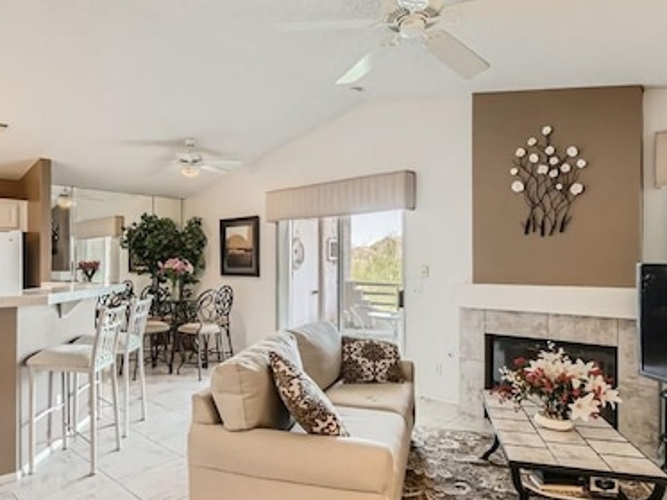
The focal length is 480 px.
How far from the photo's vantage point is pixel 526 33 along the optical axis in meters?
3.16

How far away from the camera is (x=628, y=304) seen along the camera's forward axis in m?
3.86

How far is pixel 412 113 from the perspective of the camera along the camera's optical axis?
5.01m

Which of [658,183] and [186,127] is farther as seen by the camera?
[186,127]

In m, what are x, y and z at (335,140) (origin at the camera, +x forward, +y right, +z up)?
(5.62, -0.01, 1.25)

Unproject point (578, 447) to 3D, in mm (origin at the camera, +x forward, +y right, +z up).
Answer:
(2448, 1181, -970)

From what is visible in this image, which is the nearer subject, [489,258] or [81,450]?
[81,450]

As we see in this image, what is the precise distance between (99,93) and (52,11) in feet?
3.61

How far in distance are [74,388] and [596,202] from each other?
4.26 m

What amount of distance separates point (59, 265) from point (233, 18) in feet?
13.7

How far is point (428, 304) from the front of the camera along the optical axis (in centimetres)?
487

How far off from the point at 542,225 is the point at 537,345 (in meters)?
1.01

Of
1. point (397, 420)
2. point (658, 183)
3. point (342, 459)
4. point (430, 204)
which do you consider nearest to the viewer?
point (342, 459)

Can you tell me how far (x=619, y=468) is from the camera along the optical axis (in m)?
2.20

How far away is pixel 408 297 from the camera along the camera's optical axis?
16.5ft

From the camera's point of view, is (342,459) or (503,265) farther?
(503,265)

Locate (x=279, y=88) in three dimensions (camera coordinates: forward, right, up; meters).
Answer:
(4.59, -0.53, 1.51)

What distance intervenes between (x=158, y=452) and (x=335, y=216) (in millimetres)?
3192

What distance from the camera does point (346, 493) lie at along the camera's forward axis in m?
2.03

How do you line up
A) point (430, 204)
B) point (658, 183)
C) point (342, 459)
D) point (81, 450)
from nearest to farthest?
point (342, 459) < point (81, 450) < point (658, 183) < point (430, 204)

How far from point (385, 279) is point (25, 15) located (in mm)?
3912

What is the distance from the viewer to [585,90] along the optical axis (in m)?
4.11

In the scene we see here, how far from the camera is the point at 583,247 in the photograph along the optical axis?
4.09 meters
